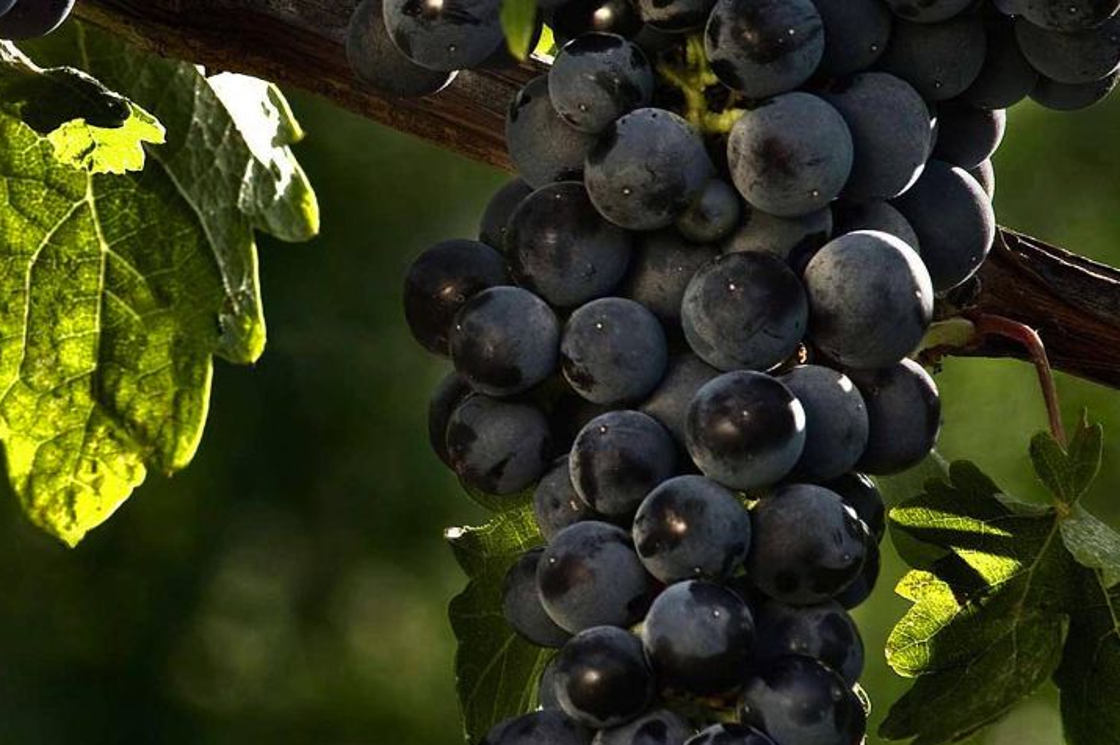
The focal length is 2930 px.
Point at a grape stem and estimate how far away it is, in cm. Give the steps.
Pixel: (1034, 356)
Edges: (992, 313), (1067, 446)
Size in the image = √((1067 − 992)² + (446 − 313)²) = 153 px
Real size ≈ 2.1 cm
Depth = focal length × real size ÷ size in the image = 2930 × 2.1 ÷ 153 = 40.2 cm
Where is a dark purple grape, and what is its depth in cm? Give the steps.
Pixel: (805, 545)
Edges: (763, 592), (843, 501)
Size in the image = √((843 − 763)² + (592 − 501)²) = 121 px
Real size ≈ 1.3 cm
Depth = focal length × real size ÷ size in the image = 2930 × 1.3 ÷ 121 = 31.5 cm
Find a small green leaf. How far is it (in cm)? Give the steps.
Pixel: (975, 609)
Edges: (946, 744), (997, 487)
Size in the image = √((997 − 946)² + (744 − 487)²) = 262 px
Real size ≈ 3.5 cm
Depth = focal length × real size ÷ size in the image = 2930 × 3.5 ÷ 262 = 39.1 cm
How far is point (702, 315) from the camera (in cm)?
33.1
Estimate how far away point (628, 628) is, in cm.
32.6
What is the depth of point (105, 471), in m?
0.45
